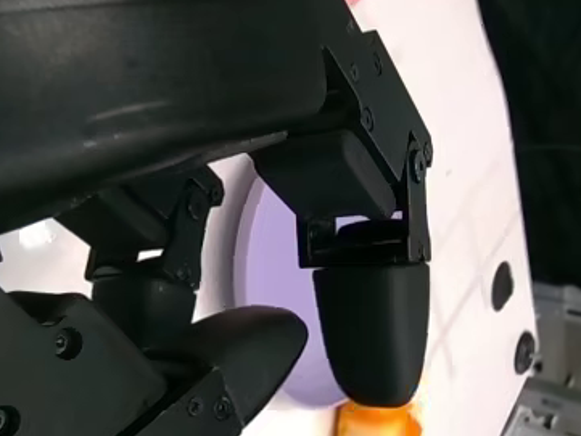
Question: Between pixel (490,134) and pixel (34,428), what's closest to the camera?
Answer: pixel (34,428)

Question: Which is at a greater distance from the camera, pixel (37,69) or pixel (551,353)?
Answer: pixel (551,353)

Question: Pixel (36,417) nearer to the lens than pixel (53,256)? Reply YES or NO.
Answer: YES

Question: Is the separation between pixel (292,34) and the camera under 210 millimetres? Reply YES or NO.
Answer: YES

